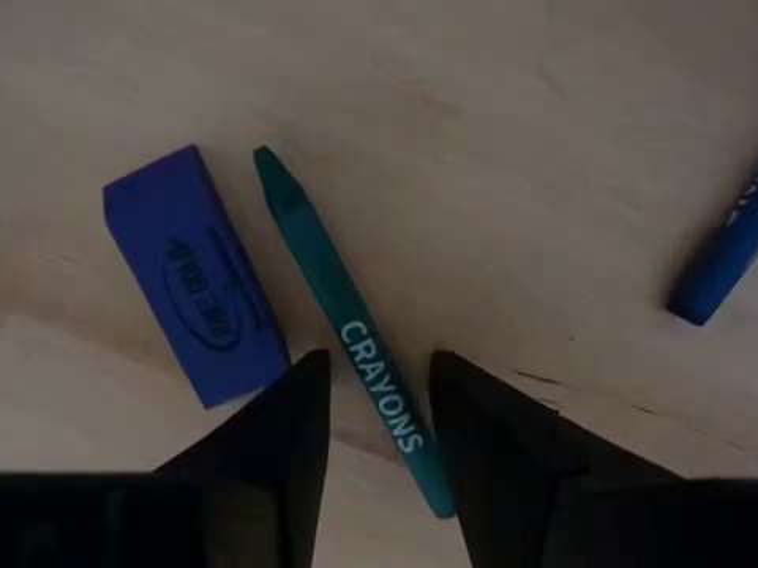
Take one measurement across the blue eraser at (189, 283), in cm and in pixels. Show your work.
True span: about 2.2 cm
Edges: (149, 302), (246, 257)
Span in pixels = sqrt((246 - 149)^2 + (302 - 257)^2) = 107 px
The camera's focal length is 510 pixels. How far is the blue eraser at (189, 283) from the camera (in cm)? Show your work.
Depth = focal length * true span / span in pixels = 510 * 2.2 / 107 = 10.5 cm
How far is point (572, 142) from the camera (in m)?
0.098
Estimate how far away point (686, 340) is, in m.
0.108
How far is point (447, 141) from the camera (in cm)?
9.9
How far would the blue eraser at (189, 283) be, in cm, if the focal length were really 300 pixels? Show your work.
Depth = focal length * true span / span in pixels = 300 * 2.2 / 107 = 6.2 cm
